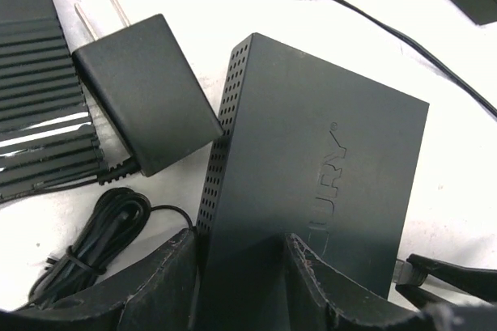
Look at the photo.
### The black box near (x=315, y=153) and the black power adapter near (x=138, y=77), which one is more close to the robot fingers? Answer in a sentence.
The black box, it's closer.

